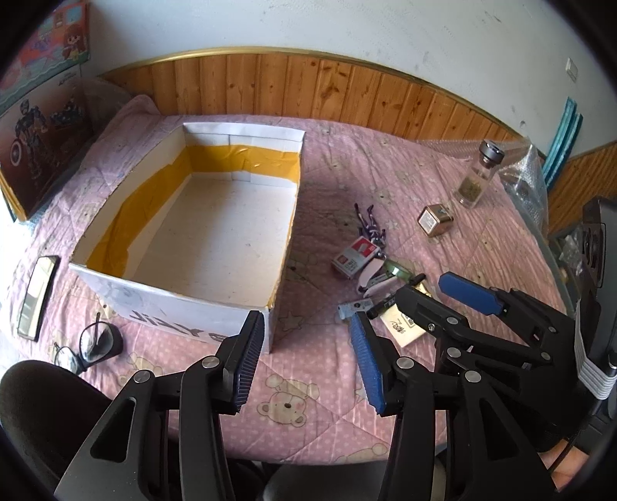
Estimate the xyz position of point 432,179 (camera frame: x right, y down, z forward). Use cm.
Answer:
(33.9, -20.2, 54.8)

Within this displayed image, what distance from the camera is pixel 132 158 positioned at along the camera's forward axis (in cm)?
46.8

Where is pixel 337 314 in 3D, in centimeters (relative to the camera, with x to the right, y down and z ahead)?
(4.1, 7.6, 29.9)

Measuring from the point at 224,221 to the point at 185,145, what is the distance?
0.603ft

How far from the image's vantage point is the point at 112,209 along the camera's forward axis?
0.236 metres

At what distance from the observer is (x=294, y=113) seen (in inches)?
26.03

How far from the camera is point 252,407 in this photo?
217mm

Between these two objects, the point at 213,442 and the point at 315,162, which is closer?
the point at 213,442

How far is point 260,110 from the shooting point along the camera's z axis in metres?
0.657

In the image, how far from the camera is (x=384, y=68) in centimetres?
50.9

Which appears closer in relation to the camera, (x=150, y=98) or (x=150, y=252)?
(x=150, y=252)

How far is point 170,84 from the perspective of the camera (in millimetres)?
552

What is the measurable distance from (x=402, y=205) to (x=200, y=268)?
0.395 metres

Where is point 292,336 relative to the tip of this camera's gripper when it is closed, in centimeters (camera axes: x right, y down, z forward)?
(-1.5, 6.2, 14.4)

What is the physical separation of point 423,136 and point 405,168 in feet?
0.823

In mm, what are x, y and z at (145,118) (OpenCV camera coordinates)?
(-539, -465, 571)

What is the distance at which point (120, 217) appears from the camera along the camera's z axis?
0.845 feet

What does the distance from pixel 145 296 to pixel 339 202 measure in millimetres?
356

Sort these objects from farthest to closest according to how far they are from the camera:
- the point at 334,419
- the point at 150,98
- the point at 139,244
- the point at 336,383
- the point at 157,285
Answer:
the point at 150,98, the point at 139,244, the point at 157,285, the point at 336,383, the point at 334,419

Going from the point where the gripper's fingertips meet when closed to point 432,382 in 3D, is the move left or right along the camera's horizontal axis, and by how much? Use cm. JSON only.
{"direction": "right", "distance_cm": 4.2}

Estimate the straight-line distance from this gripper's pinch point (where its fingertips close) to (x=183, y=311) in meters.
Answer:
0.123

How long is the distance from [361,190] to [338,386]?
1.204 ft

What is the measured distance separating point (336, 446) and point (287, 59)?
84.4 cm

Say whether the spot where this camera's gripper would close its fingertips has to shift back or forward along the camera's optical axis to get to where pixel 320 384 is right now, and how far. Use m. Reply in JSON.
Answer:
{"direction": "forward", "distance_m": 0.112}

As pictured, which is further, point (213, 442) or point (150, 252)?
point (150, 252)

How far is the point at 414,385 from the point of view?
6.2cm

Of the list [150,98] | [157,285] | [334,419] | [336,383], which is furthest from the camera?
[150,98]
